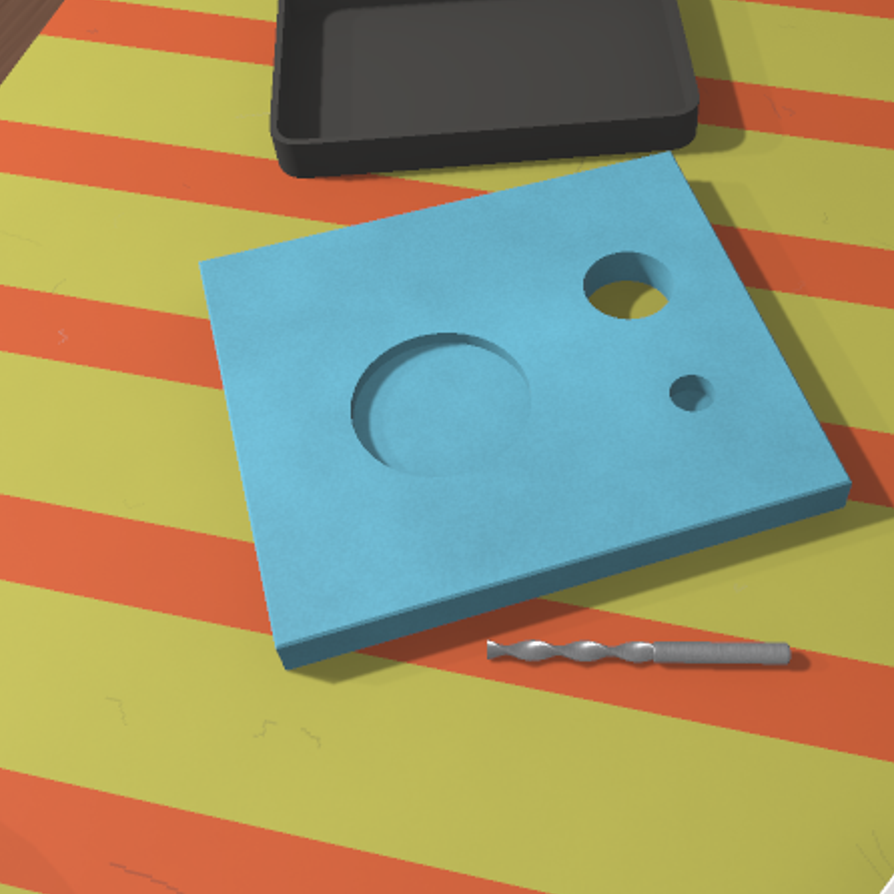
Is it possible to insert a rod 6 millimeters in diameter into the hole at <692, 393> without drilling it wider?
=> yes
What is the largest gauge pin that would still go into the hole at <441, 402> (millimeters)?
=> 36
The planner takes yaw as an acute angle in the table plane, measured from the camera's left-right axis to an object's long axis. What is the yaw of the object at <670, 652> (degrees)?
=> 5
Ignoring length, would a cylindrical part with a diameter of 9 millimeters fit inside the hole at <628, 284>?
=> yes
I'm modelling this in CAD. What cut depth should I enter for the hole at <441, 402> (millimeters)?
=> 3
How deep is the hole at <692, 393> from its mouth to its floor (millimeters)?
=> 5
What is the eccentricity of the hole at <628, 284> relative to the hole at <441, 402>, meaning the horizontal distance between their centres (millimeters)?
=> 49
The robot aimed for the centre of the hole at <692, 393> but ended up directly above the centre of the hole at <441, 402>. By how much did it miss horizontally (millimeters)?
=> 50
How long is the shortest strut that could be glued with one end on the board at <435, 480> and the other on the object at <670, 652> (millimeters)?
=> 7
